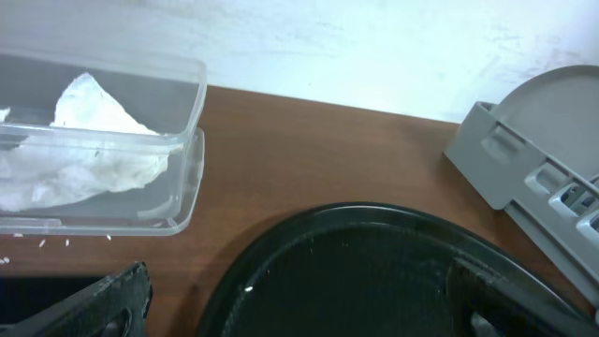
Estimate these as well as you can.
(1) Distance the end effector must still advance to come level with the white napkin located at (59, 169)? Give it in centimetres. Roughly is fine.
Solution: 15
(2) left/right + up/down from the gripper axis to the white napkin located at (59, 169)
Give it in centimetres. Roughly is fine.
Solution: left by 20, then down by 4
